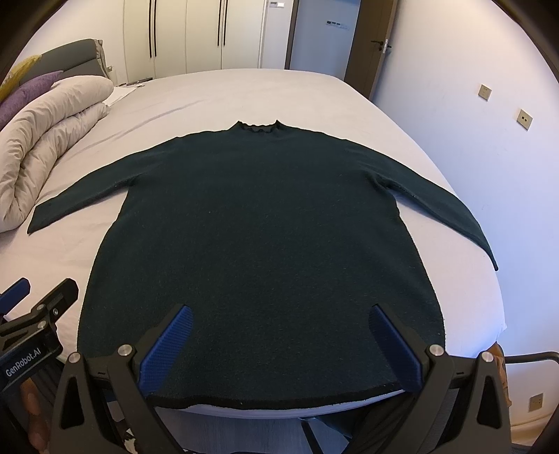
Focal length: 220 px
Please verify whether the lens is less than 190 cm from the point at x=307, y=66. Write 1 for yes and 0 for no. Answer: 0
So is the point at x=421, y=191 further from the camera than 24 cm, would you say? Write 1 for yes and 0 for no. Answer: 1
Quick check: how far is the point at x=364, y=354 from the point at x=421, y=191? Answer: roughly 35.8 cm
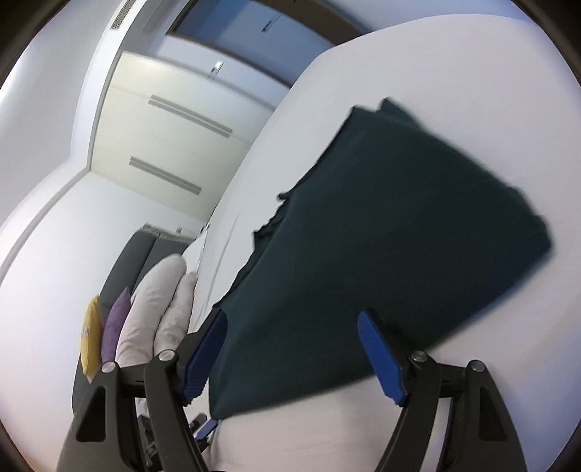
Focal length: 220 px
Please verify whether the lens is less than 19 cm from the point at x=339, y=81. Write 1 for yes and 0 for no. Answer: 0
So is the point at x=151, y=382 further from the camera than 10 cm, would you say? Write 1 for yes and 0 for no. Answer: 0
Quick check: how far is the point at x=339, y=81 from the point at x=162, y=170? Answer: roughly 242.2 cm
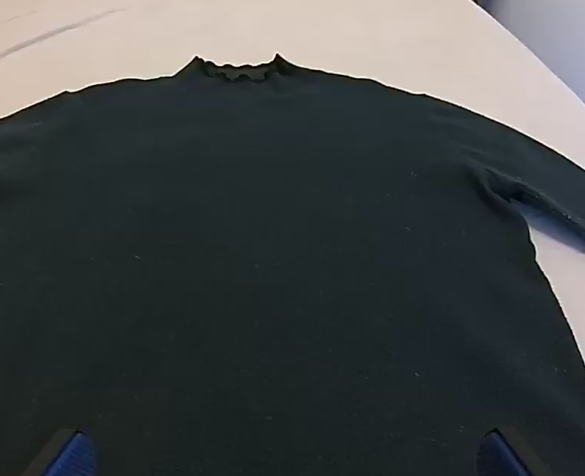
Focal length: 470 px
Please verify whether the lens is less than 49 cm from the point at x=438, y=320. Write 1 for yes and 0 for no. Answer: 1
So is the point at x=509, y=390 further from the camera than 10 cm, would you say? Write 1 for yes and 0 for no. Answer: 1
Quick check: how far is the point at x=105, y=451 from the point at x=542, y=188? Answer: roughly 41.7 cm
